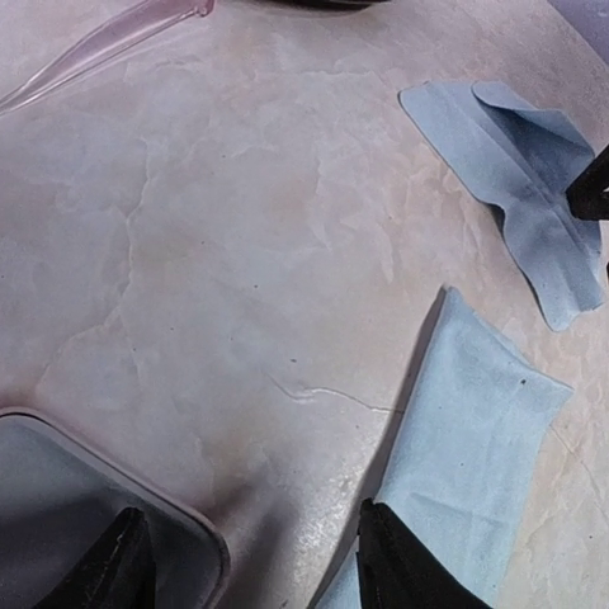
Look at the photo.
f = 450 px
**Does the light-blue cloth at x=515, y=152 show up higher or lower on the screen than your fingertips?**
The light-blue cloth at x=515, y=152 is higher in the picture.

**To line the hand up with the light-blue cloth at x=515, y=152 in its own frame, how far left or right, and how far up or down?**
It's 130 mm to the right and 73 mm up.

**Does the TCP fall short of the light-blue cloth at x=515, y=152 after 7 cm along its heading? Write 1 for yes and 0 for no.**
1

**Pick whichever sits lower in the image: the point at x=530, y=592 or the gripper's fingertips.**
In the image, the point at x=530, y=592 appears lower than the gripper's fingertips.

